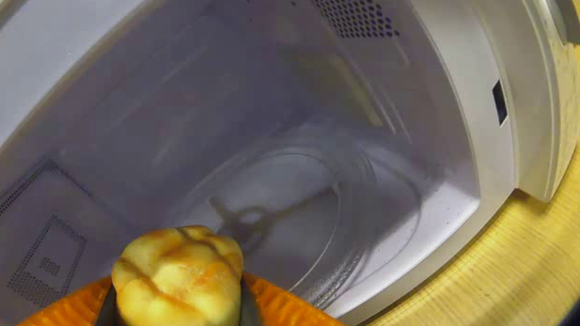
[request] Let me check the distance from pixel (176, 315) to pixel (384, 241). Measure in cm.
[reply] 12.9 centimeters
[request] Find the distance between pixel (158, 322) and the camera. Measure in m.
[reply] 0.092 meters
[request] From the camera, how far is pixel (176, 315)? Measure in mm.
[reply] 96 millimeters
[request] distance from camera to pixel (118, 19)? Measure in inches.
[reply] 2.6 inches
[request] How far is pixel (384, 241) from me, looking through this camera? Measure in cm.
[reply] 17.9 centimeters
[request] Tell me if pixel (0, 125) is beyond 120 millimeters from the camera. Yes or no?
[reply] no
